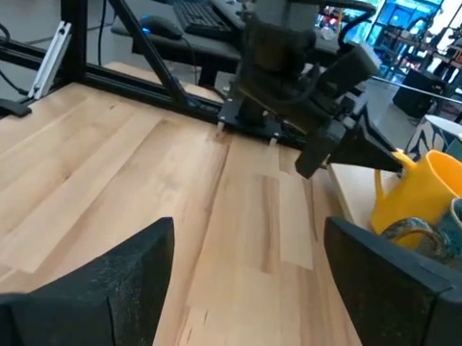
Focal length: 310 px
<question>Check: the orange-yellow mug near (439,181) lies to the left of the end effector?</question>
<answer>No.</answer>
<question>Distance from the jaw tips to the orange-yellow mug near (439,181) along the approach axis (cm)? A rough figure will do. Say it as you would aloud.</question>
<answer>Eighteen centimetres.</answer>
